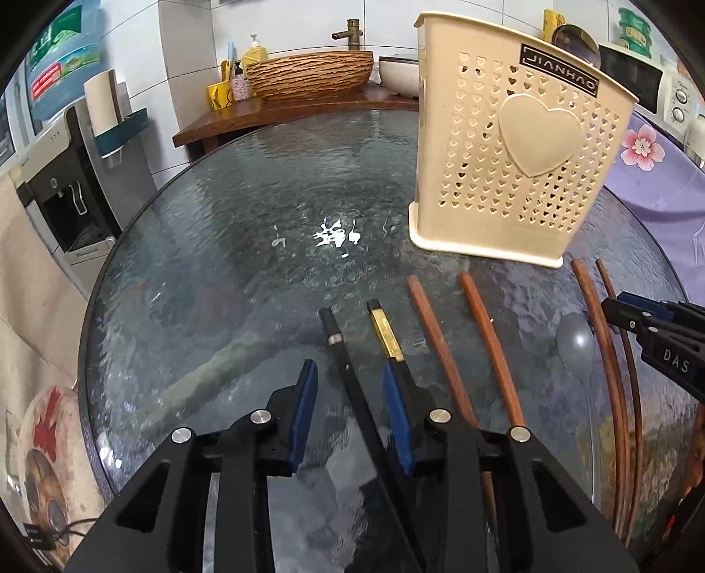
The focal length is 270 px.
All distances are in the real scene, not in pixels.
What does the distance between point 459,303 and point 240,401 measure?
13.9 cm

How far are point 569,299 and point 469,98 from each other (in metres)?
0.16

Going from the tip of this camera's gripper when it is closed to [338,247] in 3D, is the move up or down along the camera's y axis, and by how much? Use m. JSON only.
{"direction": "up", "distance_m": 0.070}

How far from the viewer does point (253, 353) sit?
0.14 m

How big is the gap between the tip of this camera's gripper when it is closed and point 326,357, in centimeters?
1.6

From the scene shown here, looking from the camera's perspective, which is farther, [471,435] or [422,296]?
[422,296]

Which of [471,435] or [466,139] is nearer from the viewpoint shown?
[471,435]

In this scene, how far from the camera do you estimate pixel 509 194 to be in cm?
14.1

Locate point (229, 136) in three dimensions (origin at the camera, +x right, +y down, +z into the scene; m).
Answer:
(-0.353, -0.461, 0.620)

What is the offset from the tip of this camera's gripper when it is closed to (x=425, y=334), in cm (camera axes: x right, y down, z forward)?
(4.1, -1.4, 1.6)

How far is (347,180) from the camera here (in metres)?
0.26

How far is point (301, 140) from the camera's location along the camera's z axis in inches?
14.16

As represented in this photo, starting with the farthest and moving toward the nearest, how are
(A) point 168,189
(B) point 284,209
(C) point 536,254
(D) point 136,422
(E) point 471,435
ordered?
(A) point 168,189 → (B) point 284,209 → (C) point 536,254 → (D) point 136,422 → (E) point 471,435

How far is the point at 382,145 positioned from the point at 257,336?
312 mm

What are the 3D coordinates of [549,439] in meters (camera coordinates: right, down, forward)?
(0.105, 0.076, 0.100)

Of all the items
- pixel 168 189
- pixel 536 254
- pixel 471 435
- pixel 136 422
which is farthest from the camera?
pixel 168 189

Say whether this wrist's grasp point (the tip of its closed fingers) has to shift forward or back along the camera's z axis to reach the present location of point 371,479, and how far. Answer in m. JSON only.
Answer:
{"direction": "back", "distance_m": 0.031}

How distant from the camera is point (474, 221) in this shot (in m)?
0.16

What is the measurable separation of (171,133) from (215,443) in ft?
2.96

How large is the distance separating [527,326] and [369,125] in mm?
416

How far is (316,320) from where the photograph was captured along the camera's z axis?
0.15m

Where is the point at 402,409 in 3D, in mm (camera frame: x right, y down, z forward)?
(17, 38, 84)

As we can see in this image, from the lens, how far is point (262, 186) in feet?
0.87

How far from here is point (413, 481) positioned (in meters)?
0.10

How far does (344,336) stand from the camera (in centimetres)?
14.8

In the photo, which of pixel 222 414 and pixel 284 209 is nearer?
pixel 222 414

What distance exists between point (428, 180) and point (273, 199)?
156mm
